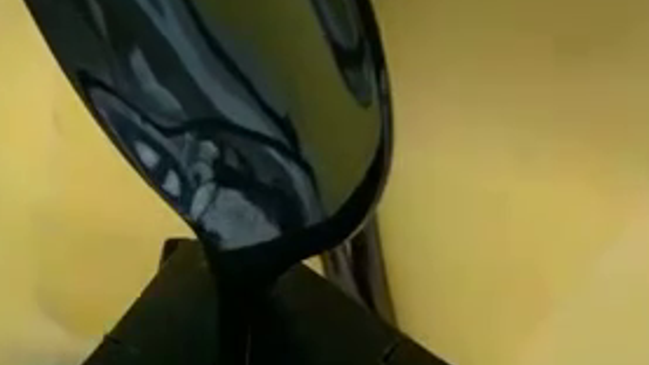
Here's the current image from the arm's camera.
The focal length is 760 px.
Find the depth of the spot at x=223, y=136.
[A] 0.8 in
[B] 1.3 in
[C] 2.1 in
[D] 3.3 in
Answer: [D]
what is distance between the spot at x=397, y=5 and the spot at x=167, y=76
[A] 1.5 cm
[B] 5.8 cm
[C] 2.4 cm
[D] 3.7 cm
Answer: [B]
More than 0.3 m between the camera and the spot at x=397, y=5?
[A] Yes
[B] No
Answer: [B]
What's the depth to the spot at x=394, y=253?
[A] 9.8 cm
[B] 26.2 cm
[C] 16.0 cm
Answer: [C]
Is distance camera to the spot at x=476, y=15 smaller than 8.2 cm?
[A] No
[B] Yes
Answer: [A]
